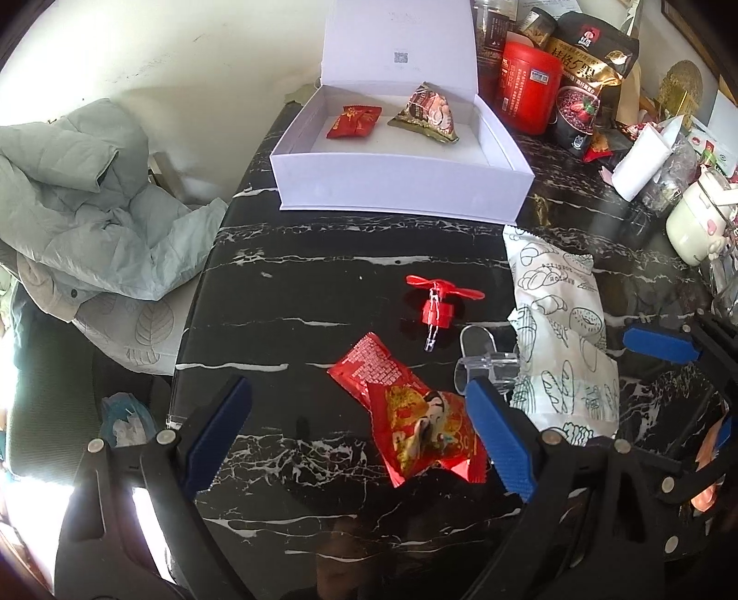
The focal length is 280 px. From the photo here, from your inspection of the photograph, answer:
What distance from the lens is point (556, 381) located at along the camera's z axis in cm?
11.3

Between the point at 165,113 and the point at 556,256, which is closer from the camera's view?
the point at 556,256

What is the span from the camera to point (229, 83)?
459 mm

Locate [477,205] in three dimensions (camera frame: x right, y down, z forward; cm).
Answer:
(10.3, -7.9, 22.5)

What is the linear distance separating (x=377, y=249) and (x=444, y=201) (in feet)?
0.241

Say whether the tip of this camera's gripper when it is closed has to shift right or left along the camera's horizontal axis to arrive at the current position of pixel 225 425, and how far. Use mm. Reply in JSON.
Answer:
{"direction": "left", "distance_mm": 46}

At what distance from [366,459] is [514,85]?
50.2 cm

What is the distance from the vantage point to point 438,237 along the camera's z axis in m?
0.229

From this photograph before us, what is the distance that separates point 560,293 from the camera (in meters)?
0.151

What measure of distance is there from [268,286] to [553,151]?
18.01 inches

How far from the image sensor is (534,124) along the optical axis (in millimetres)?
334

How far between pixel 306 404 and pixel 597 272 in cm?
28.6

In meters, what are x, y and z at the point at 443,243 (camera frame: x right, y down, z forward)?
(0.069, -0.044, 0.226)

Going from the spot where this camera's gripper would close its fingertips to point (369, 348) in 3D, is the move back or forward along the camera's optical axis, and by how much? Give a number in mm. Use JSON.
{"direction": "forward", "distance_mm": 42}

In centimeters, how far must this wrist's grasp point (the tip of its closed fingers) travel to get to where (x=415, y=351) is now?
6.0

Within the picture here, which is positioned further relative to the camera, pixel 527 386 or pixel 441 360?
pixel 441 360

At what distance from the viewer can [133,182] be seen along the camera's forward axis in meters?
0.509

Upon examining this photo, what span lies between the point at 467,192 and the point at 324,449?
8.63 inches

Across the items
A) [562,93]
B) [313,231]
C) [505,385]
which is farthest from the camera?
[562,93]

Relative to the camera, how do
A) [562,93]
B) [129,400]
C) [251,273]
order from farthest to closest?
[129,400] > [562,93] > [251,273]

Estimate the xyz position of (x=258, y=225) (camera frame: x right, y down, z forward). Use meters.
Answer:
(-0.094, -0.064, 0.244)

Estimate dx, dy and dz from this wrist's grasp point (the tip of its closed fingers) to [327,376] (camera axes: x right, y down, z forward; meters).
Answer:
(-0.020, 0.016, 0.041)

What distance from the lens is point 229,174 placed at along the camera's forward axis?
0.683m

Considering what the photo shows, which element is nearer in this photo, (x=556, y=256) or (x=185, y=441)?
(x=185, y=441)

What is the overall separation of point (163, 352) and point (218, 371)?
1.412 ft

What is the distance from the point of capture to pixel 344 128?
12.21 inches

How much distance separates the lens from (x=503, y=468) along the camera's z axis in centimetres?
7.0
